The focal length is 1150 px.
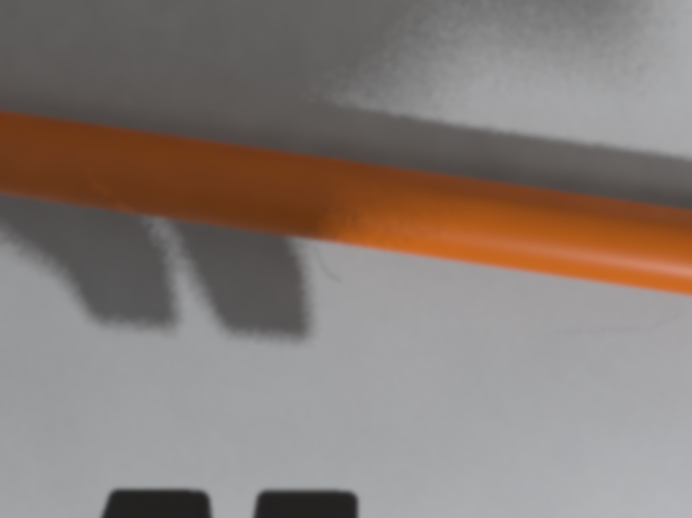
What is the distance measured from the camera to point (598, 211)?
4.06 inches

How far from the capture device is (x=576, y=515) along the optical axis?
0.392 ft

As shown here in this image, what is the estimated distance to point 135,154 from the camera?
10.6cm

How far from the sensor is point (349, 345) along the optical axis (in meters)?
0.117

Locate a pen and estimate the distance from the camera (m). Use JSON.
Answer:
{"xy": [397, 209], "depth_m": 0.104}

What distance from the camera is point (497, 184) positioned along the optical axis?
0.347 ft

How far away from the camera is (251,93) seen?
4.35 inches

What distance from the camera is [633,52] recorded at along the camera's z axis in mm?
105
